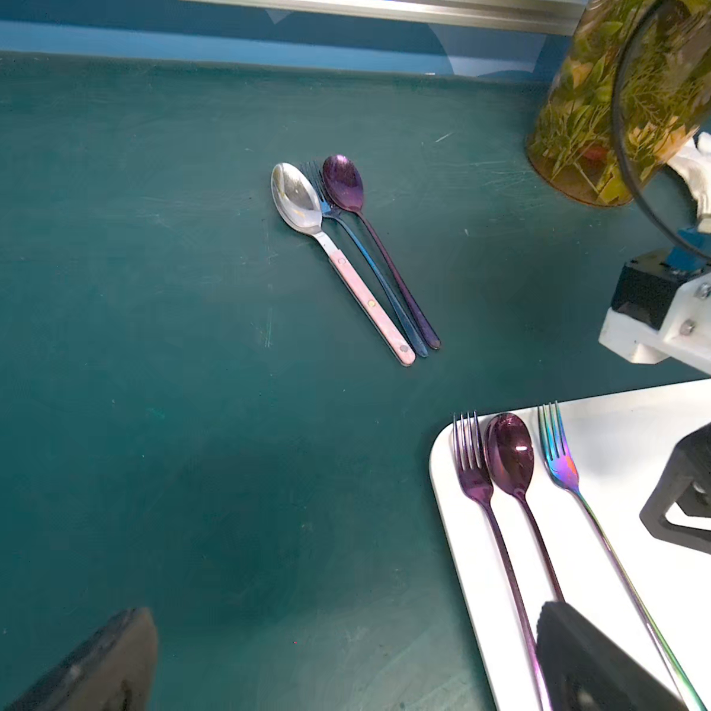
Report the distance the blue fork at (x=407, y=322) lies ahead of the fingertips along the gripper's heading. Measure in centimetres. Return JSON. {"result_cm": 24.9}
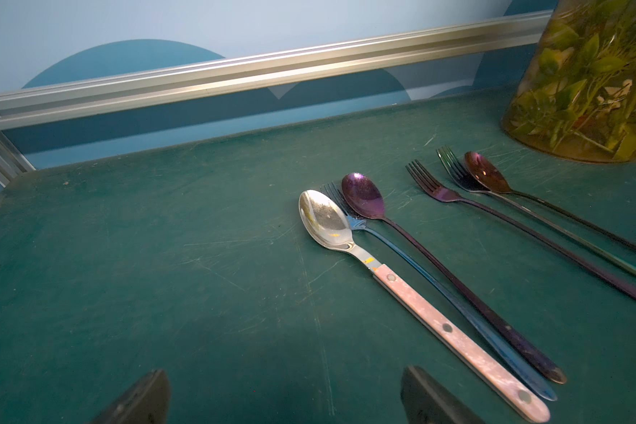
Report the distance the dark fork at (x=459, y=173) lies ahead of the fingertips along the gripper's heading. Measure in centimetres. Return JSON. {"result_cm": 20.2}
